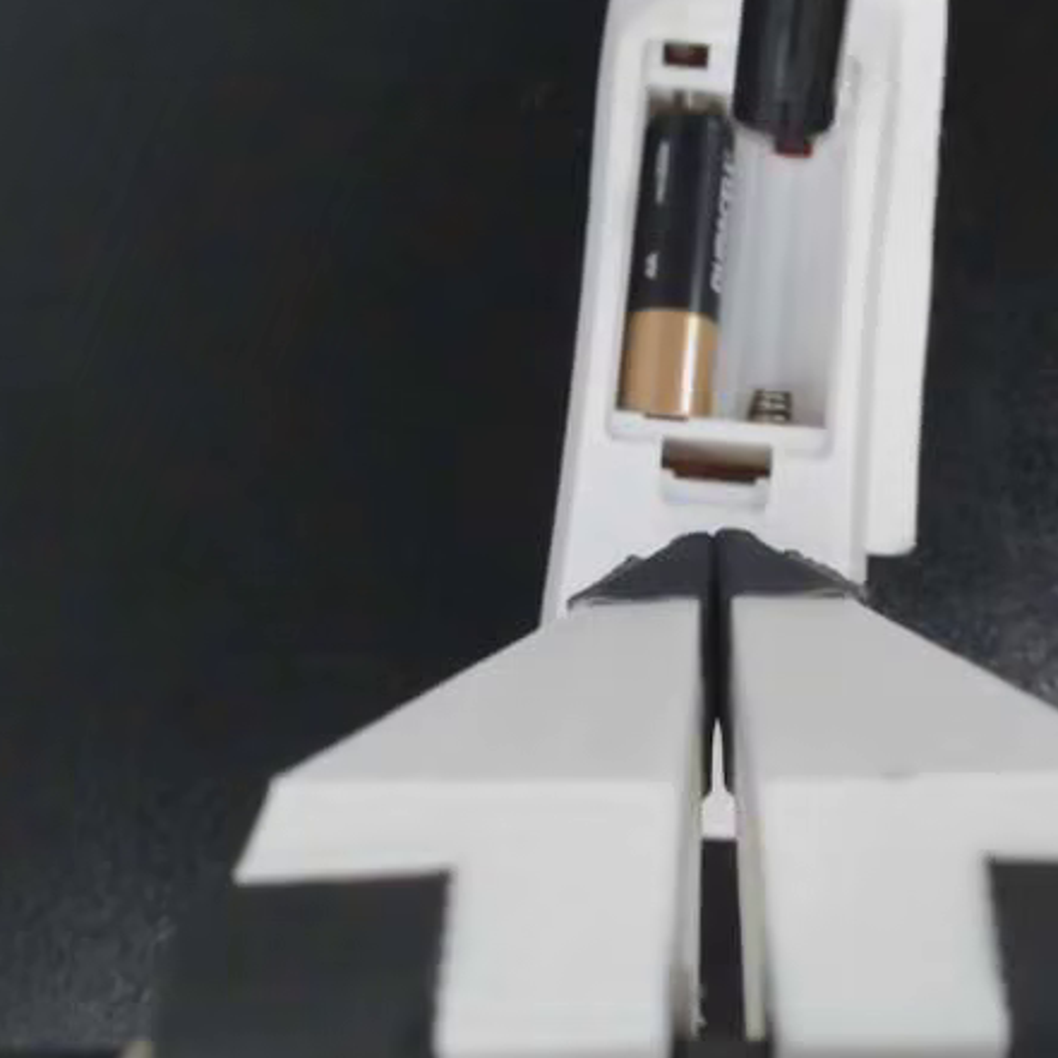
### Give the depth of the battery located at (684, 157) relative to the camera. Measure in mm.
222 mm

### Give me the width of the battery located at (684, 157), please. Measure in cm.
1.3 cm

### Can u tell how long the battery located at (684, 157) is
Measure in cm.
4.8 cm

